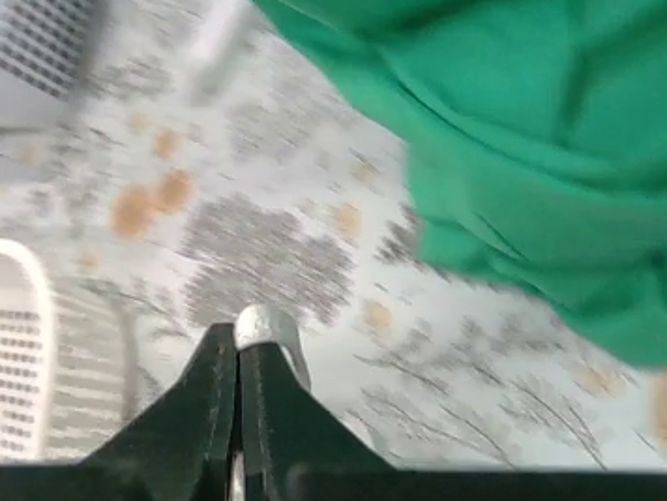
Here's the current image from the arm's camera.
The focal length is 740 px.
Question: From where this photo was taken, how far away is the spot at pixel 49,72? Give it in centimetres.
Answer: 53 cm from the camera.

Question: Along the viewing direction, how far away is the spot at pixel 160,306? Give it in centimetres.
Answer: The spot at pixel 160,306 sits about 47 cm away.

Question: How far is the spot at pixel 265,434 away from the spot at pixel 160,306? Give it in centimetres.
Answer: About 40 cm apart.

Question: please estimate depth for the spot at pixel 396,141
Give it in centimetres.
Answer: Around 40 cm.

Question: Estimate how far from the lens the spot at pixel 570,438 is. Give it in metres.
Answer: It's roughly 0.32 m from the lens.

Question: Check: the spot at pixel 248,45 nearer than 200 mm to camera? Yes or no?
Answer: no

